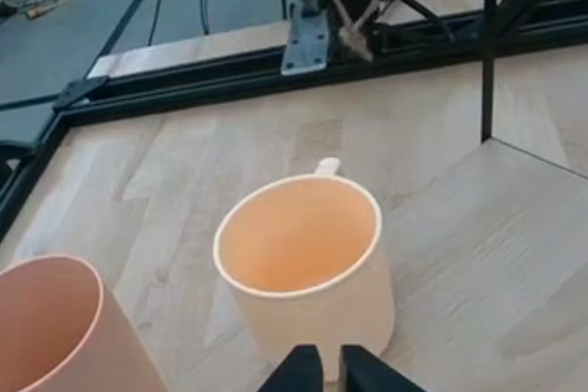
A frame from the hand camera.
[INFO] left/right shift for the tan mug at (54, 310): Left 0.116 m.
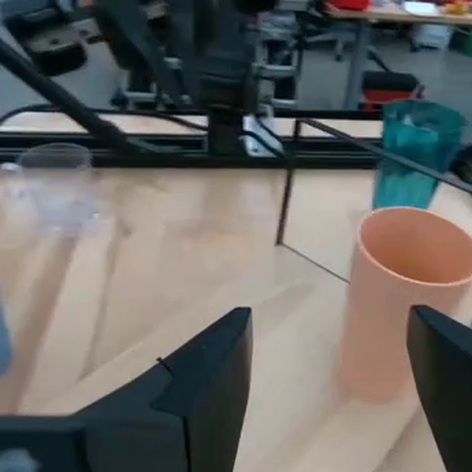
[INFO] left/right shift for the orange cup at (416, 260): Right 0.079 m.
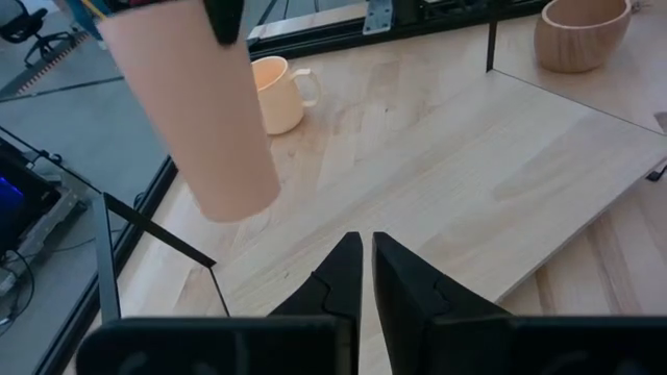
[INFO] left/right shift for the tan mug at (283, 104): Left 0.087 m.
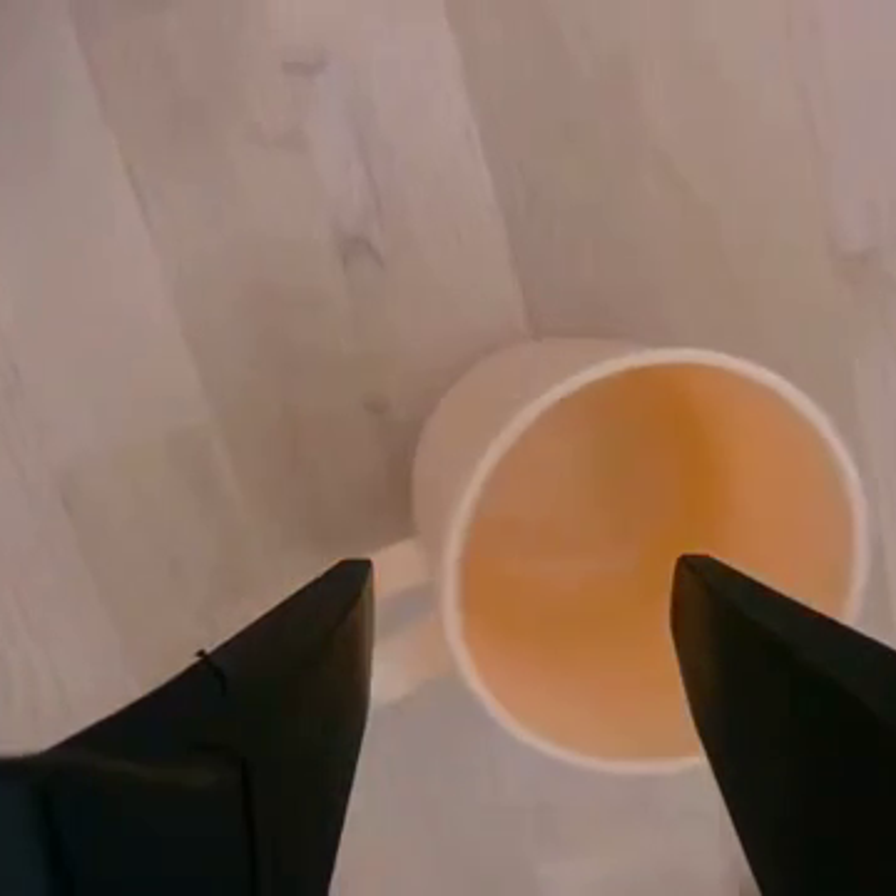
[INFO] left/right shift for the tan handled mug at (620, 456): Right 0.041 m.
